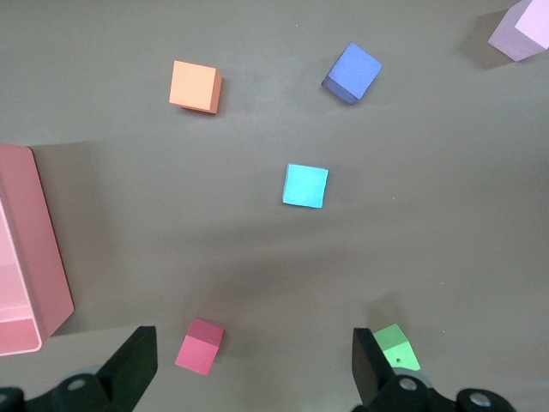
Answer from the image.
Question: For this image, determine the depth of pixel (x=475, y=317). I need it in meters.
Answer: 0.619 m.

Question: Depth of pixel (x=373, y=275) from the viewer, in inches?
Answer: It's roughly 23.6 in from the lens.

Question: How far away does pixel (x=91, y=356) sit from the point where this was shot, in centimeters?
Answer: I'd say 61.8 cm.

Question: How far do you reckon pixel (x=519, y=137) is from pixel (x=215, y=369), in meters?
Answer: Around 0.683 m.

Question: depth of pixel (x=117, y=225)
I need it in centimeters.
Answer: It's 57.3 cm away.

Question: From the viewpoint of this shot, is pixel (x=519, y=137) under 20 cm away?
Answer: no

